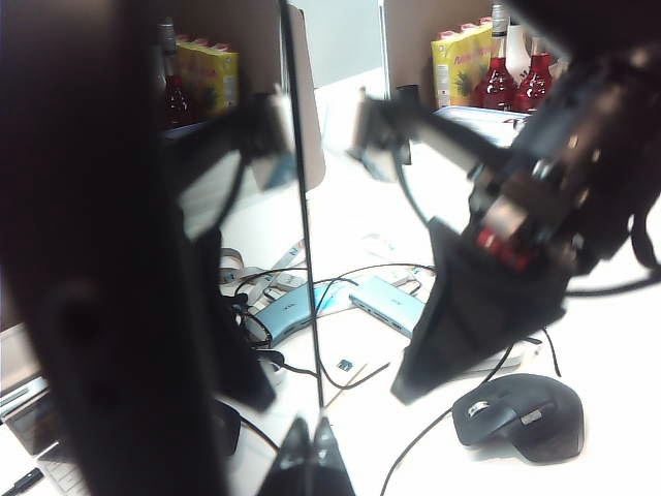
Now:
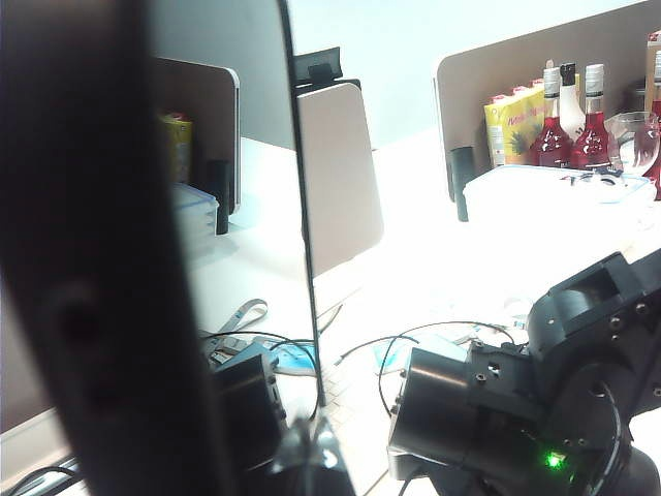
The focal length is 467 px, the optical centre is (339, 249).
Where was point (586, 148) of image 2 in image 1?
[529, 91]
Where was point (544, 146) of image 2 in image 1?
[489, 88]
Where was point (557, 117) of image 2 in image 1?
[503, 57]
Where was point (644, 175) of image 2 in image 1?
hidden
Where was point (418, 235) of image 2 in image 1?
[361, 177]
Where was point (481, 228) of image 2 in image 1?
[425, 172]
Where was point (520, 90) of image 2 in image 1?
[468, 27]
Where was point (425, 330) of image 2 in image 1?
[365, 272]
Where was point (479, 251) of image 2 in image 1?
[421, 194]
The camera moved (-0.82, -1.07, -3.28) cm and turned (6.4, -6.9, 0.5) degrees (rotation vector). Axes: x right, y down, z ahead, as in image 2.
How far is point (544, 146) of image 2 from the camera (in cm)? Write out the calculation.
In image 1: (489, 88)
Lens distortion: small
Corrected for the turn = (489, 88) rotated by (-6.4, 6.9, -0.5) degrees = (547, 137)
Shift in y = 137 - 146 = -9 px, too small to triangulate
Estimated depth ≈ 104.4 cm
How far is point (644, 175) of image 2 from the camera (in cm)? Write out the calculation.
In image 1: hidden, so can't triangulate
Estimated depth ≈ 96.2 cm
